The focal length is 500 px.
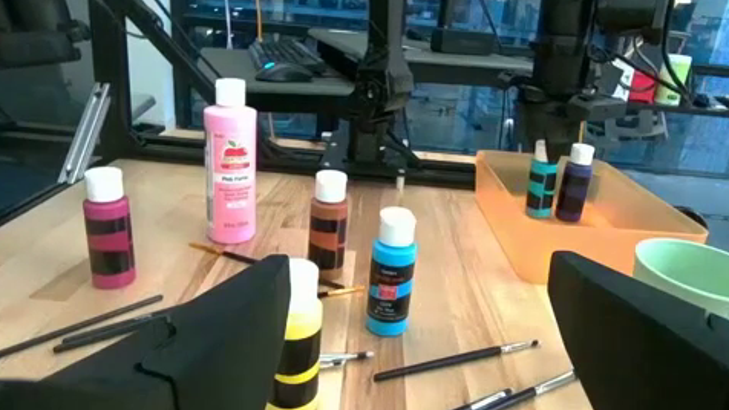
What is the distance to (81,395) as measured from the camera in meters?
0.04

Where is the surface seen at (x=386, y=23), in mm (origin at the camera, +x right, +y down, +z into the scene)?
(30, -241, 647)

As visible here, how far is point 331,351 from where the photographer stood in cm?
37.6

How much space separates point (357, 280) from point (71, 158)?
0.44 meters

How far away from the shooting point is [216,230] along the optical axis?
0.51 metres

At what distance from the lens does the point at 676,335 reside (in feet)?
0.22

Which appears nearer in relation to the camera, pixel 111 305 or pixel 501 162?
pixel 111 305

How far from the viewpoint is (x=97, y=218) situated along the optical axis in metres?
0.40

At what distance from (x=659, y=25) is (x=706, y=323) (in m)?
0.53

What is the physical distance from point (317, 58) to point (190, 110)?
124.0cm

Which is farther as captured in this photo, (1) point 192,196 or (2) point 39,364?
(1) point 192,196

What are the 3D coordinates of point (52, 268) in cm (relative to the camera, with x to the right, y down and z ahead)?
(-27.6, 5.6, 44.9)

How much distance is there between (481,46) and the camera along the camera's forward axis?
4.441 ft

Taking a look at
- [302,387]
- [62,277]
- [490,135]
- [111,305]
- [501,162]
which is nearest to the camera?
[302,387]

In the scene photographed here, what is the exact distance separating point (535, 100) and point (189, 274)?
0.44 metres

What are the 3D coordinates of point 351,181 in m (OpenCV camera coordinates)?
(-0.018, -0.035, 0.725)

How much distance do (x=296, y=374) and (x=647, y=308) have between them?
0.25 metres

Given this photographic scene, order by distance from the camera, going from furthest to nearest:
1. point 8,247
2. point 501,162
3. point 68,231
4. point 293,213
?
point 501,162, point 293,213, point 68,231, point 8,247

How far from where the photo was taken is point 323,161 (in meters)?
0.72

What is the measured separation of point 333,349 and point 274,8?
10.557 feet

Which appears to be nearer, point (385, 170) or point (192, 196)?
point (192, 196)

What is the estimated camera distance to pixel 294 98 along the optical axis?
1.05 meters

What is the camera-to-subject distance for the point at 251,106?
104.8cm
